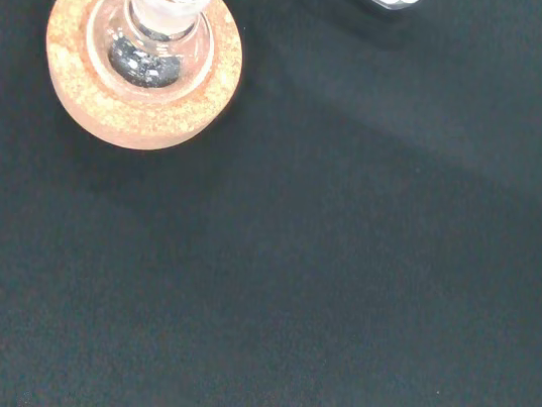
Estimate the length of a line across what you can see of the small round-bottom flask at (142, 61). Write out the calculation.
Real size ≈ 7.8 cm
Edges: (51, 74), (240, 49)
Size in pixels = √((240 − 51)² + (74 − 49)²) = 191 px
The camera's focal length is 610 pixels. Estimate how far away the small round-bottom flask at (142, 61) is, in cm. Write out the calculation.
Distance from the camera = focal length × real size / size in pixels = 610 × 7.8 / 191 = 24.9 cm
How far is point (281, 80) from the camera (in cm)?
31.0
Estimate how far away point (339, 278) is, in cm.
30.7
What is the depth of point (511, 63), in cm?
36.7
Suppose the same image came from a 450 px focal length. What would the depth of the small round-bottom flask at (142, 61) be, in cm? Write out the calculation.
Distance from the camera = focal length × real size / size in pixels = 450 × 7.8 / 191 = 18.4 cm
